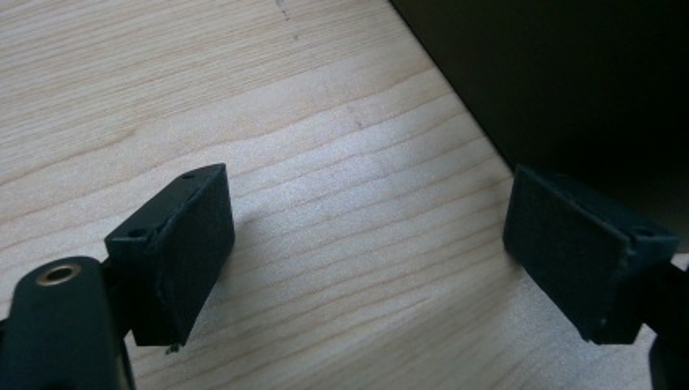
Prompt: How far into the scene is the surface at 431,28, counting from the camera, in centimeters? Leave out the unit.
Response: 12.0

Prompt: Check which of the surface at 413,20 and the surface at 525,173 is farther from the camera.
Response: surface at 413,20

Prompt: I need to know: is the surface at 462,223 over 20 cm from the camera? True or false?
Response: false

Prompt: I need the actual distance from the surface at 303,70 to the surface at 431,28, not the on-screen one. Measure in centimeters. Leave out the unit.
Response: 4.7

